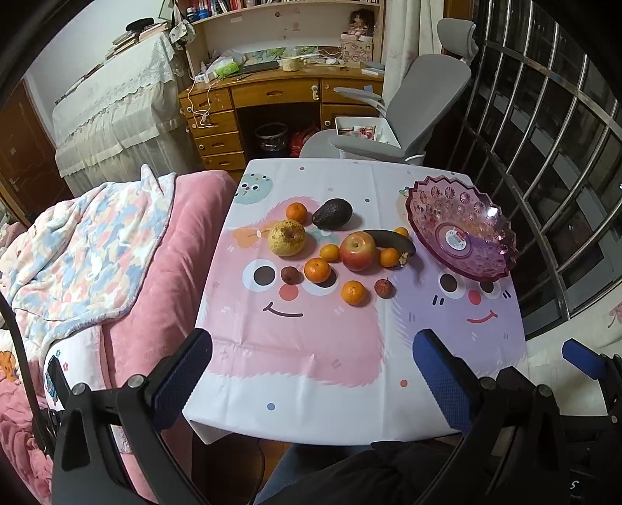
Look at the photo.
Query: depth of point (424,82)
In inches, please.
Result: Estimated at 24.1in.
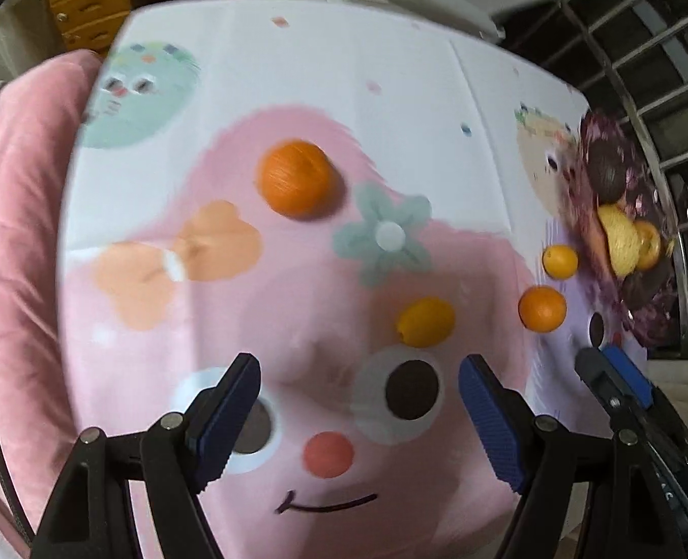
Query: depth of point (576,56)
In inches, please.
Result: Estimated at 16.2in.
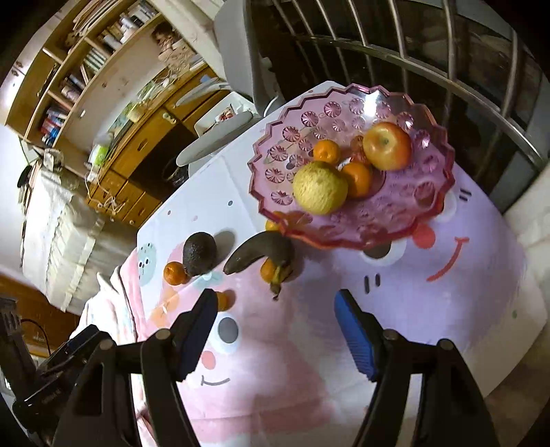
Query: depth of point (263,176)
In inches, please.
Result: Estimated at 11.1in.
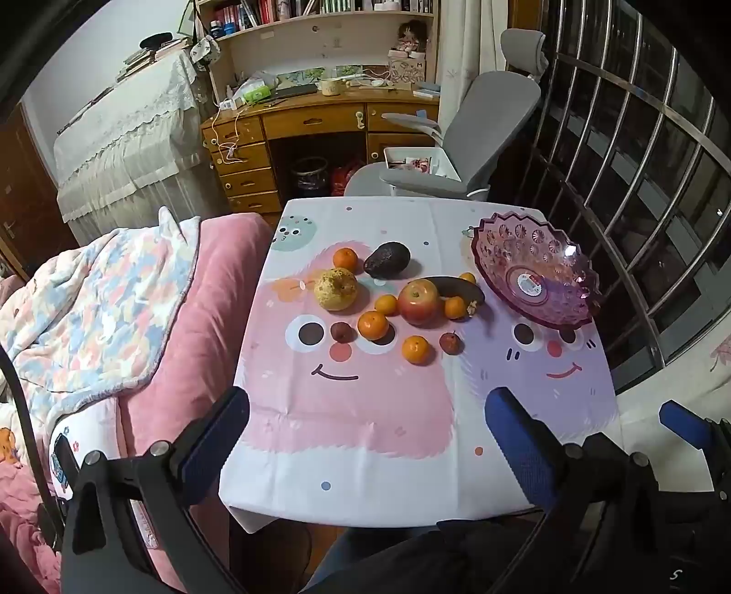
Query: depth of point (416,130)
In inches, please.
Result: Estimated at 43.2in.
